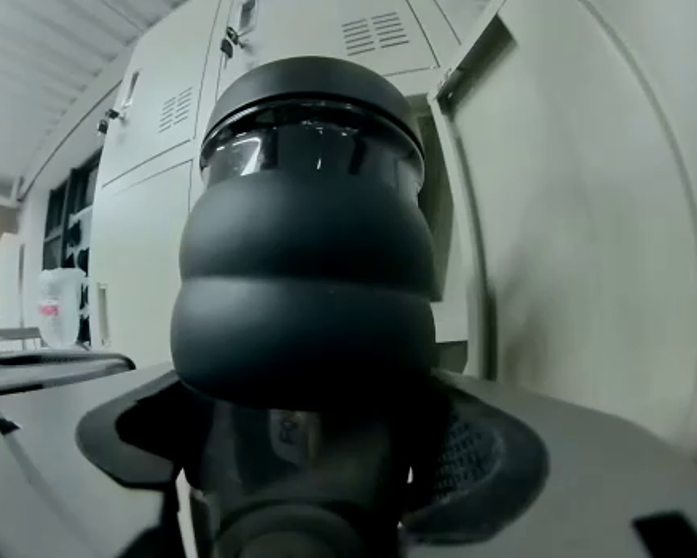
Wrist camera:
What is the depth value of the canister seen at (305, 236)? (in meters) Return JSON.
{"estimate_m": 0.063}
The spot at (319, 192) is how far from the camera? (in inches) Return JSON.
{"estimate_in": 2.6}
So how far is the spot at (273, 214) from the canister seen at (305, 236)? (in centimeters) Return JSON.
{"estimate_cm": 1.1}
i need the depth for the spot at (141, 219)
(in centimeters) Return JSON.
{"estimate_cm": 25.5}
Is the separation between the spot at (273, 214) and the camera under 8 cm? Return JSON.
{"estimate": true}
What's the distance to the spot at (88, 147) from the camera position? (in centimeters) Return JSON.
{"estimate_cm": 121.8}
